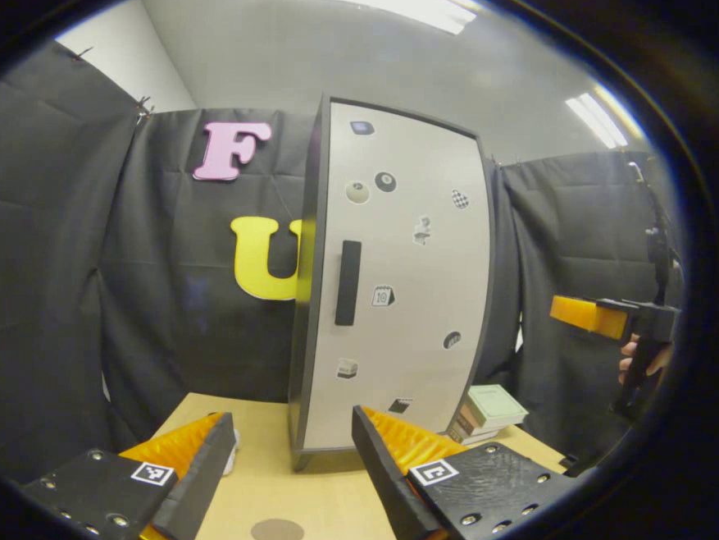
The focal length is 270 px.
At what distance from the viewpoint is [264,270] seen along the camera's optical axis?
0.894 meters

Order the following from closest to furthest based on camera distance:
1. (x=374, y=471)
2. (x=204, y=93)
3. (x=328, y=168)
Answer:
(x=374, y=471)
(x=328, y=168)
(x=204, y=93)

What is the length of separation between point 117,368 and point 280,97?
2087mm

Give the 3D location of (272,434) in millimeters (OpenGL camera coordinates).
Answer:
(-232, -575, -623)

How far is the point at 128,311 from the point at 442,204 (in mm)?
1153

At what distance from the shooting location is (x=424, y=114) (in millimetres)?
497

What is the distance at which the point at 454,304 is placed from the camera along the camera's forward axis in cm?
50.6

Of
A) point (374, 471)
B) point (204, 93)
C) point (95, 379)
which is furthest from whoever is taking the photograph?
point (204, 93)

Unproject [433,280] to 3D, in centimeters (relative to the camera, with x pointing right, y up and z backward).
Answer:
(14.3, -2.0, -49.0)

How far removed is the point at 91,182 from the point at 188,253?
2.023ft

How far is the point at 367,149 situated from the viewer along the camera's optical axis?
45.1cm

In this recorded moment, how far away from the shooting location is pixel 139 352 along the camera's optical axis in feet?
2.420

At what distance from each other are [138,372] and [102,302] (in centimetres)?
38.2

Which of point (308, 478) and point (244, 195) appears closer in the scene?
point (308, 478)

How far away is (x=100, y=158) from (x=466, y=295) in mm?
1456

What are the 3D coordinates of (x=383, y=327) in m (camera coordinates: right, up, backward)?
(0.046, -0.115, -0.462)

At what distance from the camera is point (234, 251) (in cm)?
88.3

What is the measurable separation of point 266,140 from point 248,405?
1.209 m

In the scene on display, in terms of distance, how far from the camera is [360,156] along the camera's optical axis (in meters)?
0.447

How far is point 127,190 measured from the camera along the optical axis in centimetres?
73.2

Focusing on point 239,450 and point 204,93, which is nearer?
point 239,450

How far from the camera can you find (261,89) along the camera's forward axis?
1382 millimetres

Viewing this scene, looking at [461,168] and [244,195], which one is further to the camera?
[244,195]
